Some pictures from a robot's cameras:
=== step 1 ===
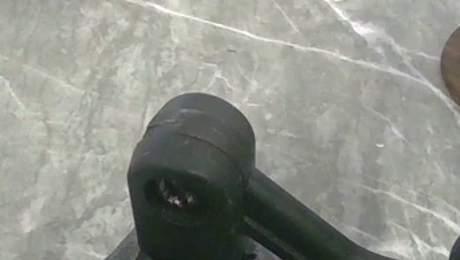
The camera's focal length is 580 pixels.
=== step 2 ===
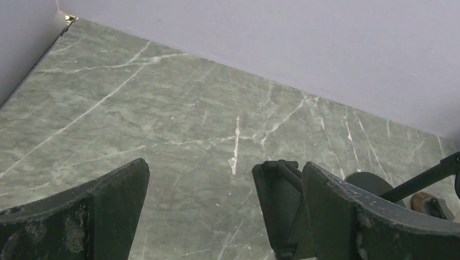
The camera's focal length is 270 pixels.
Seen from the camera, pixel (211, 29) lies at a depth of 18 inches.
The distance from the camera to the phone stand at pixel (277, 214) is 13 inches.
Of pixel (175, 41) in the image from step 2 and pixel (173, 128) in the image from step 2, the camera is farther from pixel (175, 41) in the image from step 2.
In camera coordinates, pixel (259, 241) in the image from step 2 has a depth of 12 inches.
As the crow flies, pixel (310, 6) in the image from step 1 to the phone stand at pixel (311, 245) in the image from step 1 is 11 inches.
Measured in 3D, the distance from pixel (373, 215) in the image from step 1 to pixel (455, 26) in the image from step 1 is 6 inches.
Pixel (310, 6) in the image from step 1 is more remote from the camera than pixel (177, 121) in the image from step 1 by 10 inches.
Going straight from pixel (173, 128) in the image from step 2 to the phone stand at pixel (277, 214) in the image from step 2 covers 7 inches.
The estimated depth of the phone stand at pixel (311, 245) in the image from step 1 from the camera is 4 inches.
